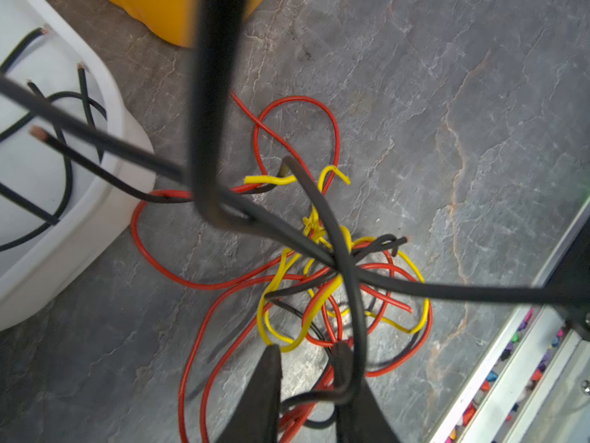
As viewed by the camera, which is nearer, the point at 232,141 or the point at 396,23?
the point at 232,141

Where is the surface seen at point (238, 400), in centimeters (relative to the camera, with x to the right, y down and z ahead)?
(-3.6, 10.8, 16.4)

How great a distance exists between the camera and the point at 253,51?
0.18m

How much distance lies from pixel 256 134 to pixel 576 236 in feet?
0.89

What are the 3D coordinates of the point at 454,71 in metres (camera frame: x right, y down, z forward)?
(0.132, -0.116, 0.200)

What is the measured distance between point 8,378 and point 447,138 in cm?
32.8

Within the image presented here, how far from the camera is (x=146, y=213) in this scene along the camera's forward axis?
16.7cm

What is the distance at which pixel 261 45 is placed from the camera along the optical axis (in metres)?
0.18

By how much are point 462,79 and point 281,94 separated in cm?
15.2

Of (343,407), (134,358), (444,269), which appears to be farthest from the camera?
(444,269)

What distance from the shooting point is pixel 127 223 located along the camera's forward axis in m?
0.15

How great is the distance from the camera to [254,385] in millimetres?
72

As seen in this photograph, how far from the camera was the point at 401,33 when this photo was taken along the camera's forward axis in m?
0.20

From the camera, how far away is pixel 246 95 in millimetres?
180

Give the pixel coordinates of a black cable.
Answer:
(311, 397)

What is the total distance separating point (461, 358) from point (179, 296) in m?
0.20

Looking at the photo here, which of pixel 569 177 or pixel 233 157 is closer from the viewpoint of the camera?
pixel 233 157

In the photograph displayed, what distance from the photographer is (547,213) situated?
20.0 cm
